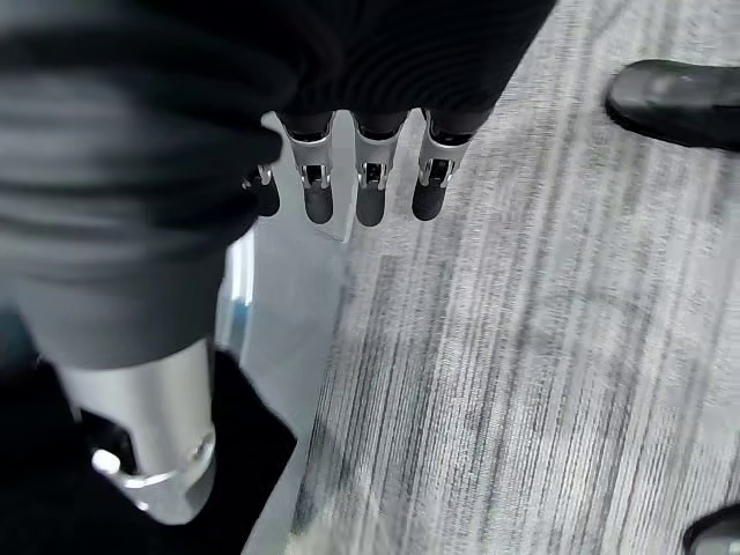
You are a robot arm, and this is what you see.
Prompt: Does the camera see the point at <252, 241> from a shorter distance than the point at <16, 119>?
Response: nope

Prompt: Report the depth value at the point at <426, 52>. Give it in inches.
Response: Roughly 2.7 inches.

Prompt: Say the depth of the point at <200, 438>. Give it in inches.
Response: It's 2.9 inches away.

